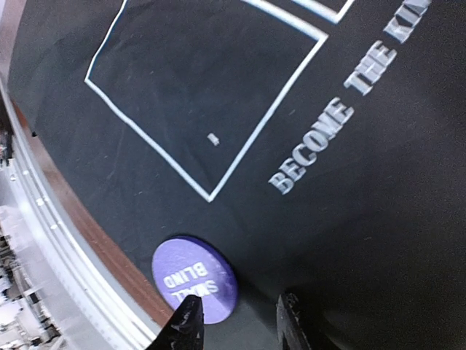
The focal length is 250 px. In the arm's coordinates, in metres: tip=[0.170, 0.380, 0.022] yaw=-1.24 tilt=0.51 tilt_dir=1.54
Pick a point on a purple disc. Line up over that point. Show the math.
Purple disc: pixel (188, 266)
Spot straight below the gripper: (245, 298)
Offset right in the picture ≈ -0.027 m
Offset up in the picture ≈ 0.009 m
Picture right, in the arm's axes = (cos(yaw), sin(yaw)) = (cos(-1.24), sin(-1.24)) = (0.325, -0.946)
Picture up, in the arm's axes = (-sin(yaw), cos(yaw)) = (0.946, 0.325)
Move = offset right × picture right + offset up × picture up = -0.027 × (0.325, -0.946) + 0.009 × (0.946, 0.325) = (0.000, 0.028) m
Target = tip + move = (0.170, 0.380) + (0.000, 0.028) = (0.170, 0.408) m
Length of the move = √(0.000² + 0.028²) = 0.028 m
Lined up before moving (within 0.02 m)? 0.028 ≥ 0.02, so no
